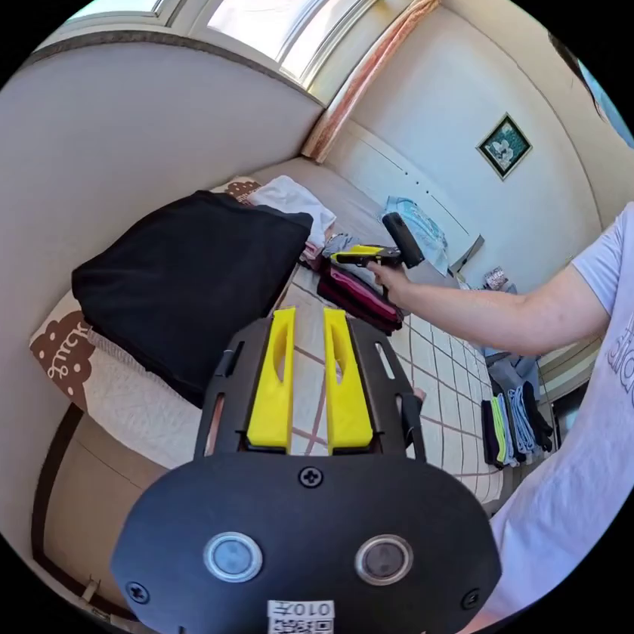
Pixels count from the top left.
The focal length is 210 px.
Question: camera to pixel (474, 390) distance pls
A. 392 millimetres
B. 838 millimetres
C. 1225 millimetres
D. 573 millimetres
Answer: B

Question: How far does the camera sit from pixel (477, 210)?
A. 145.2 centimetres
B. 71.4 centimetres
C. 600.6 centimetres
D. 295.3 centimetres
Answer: A

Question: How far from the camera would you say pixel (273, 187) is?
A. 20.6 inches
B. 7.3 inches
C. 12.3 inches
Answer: A

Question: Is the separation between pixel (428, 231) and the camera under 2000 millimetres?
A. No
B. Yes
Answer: B

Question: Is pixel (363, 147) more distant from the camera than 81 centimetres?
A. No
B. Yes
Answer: B

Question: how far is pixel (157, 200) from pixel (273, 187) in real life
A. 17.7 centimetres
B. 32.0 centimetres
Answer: B

